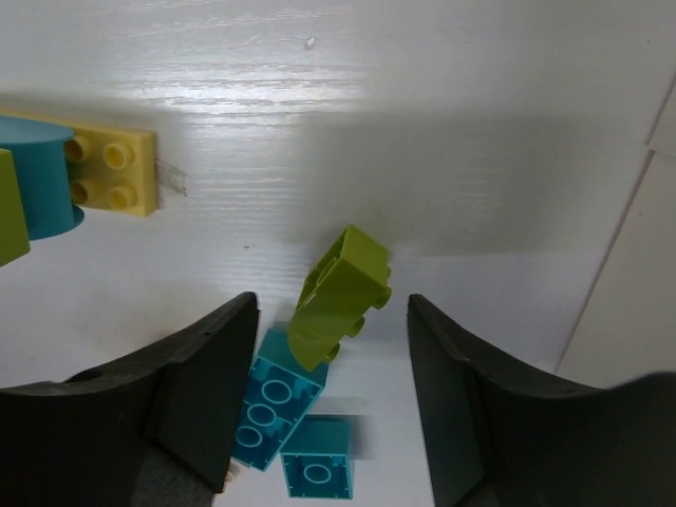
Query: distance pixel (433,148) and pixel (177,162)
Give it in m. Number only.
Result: 0.098
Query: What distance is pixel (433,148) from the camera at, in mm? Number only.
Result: 150
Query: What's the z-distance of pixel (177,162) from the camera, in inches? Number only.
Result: 6.3
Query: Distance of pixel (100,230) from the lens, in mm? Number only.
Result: 176
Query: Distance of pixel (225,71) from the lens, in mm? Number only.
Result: 145
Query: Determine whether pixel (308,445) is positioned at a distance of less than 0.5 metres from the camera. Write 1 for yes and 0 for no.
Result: 1
